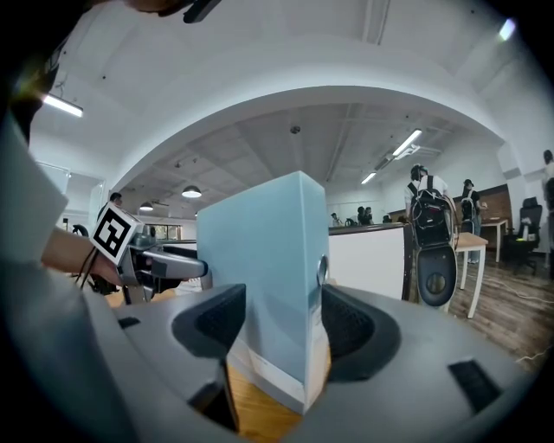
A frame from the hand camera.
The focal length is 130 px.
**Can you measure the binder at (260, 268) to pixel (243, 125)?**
~3.56 meters

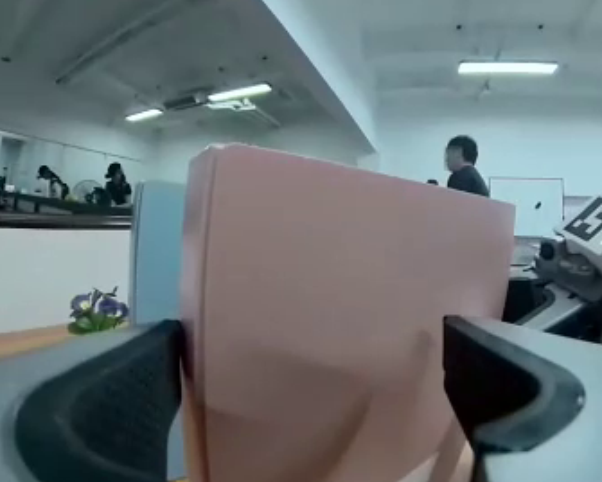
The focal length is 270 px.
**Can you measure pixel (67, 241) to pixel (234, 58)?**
~4.15 meters

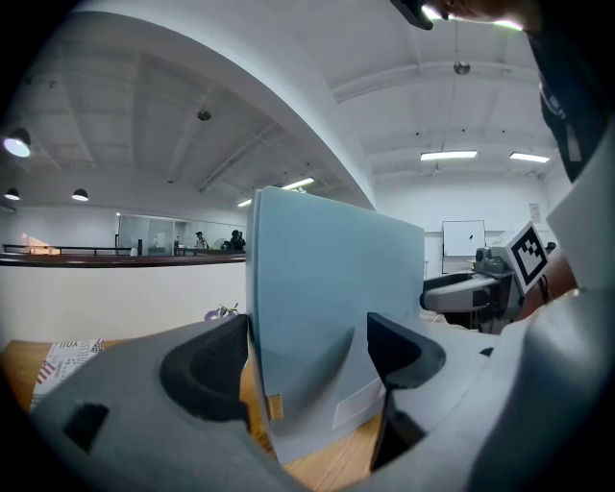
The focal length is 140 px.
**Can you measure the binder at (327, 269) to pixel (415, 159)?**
~4.41 meters

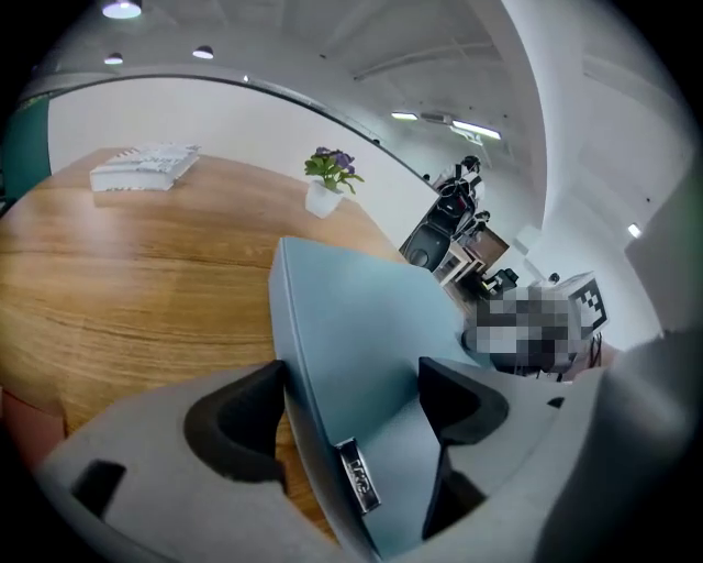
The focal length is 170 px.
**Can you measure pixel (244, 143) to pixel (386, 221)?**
~0.68 meters

